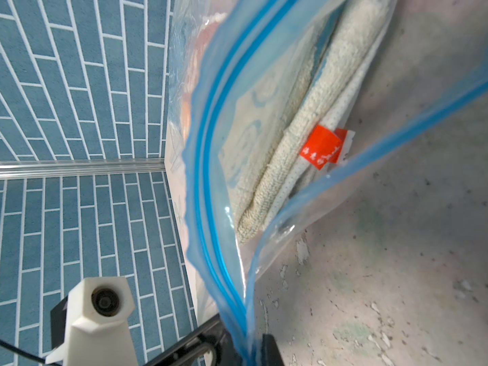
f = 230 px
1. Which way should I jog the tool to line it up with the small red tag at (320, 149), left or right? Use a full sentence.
Horizontally, the small red tag at (320, 149) is offset from the gripper to the right.
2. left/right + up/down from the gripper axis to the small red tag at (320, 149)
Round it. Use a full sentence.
In the gripper's frame, pointing the fingers straight at the small red tag at (320, 149) calls for a shift of 4 cm right and 6 cm up.
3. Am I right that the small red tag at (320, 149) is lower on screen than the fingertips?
No.
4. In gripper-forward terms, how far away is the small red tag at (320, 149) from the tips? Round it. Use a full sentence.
Along the gripper's pointing direction, the small red tag at (320, 149) lies ahead of the fingertips by 6 cm.
